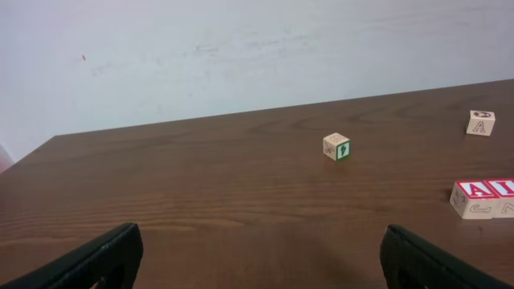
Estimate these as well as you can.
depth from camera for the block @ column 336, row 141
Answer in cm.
40.0 cm.
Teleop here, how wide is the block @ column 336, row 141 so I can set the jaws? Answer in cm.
4.0 cm.
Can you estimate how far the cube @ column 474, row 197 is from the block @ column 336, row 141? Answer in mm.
179 mm.
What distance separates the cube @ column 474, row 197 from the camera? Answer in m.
0.270 m.
